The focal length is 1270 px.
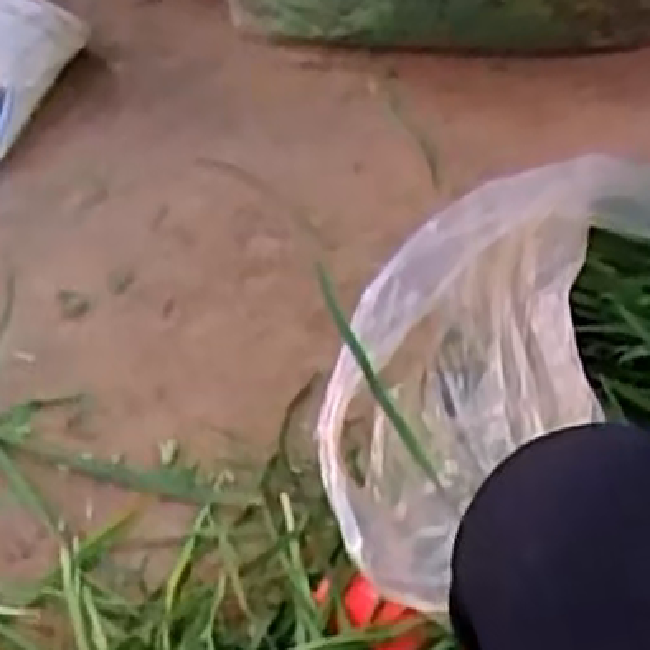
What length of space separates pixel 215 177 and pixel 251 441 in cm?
36.7

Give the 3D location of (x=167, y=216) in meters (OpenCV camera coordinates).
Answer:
(-0.154, -0.108, 1.294)

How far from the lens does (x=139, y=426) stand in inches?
42.97

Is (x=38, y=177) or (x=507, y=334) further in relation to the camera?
(x=38, y=177)

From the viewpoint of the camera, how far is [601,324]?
2.883 ft

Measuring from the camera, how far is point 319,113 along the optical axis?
1.37 m

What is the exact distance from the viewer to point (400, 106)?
1359 millimetres

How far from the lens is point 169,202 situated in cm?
131.0

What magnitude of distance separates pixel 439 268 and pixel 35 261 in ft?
1.72

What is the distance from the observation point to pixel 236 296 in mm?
1213

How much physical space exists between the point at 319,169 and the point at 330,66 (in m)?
0.14

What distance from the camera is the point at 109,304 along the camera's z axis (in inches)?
48.15

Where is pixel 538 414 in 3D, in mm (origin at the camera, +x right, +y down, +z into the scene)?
(131, 55, 771)

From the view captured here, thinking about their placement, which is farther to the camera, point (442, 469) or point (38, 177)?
point (38, 177)

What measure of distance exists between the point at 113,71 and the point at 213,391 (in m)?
0.54

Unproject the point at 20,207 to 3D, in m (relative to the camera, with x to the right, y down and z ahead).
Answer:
(-0.298, -0.117, 1.306)

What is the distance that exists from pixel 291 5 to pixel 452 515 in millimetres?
793

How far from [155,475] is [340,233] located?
1.038 ft

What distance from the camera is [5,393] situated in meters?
1.13

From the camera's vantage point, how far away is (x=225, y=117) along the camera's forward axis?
1370mm
